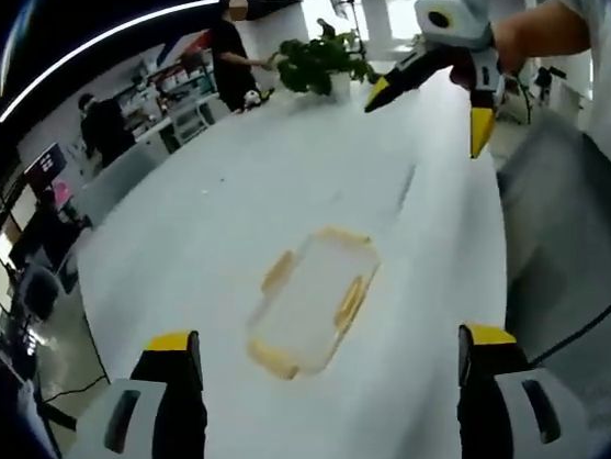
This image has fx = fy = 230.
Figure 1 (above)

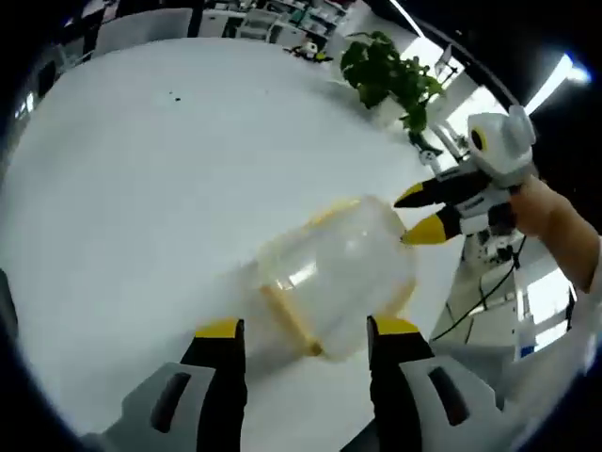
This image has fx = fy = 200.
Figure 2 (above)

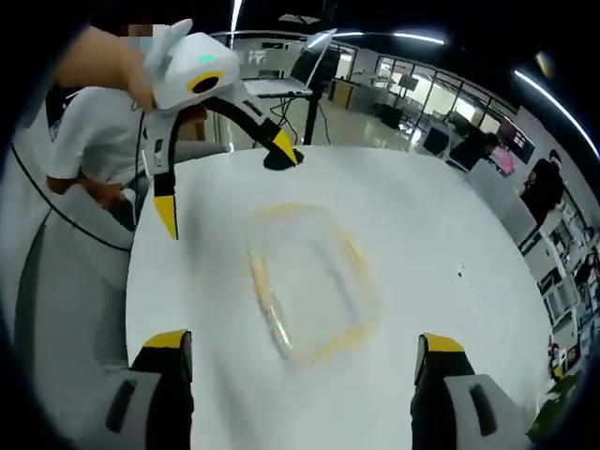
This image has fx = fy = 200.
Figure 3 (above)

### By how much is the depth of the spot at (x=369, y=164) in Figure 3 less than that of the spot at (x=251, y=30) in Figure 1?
390.7 cm

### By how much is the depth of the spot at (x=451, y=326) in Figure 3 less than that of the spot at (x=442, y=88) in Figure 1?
49.8 cm

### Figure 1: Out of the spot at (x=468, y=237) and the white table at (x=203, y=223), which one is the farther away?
The white table at (x=203, y=223)

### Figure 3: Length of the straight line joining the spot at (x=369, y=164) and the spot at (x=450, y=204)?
28.7 cm

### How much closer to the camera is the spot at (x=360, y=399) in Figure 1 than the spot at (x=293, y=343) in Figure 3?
3.7 cm

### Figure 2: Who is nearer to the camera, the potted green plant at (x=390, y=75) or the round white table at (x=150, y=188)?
The round white table

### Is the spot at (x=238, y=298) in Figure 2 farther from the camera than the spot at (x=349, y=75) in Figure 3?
No

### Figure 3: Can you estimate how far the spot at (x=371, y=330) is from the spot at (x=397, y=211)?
27.7 cm

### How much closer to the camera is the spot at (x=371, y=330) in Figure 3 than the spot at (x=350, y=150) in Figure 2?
16.4 cm

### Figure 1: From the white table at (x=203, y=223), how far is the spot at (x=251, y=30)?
677.6 cm

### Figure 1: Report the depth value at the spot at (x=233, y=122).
94.8 cm

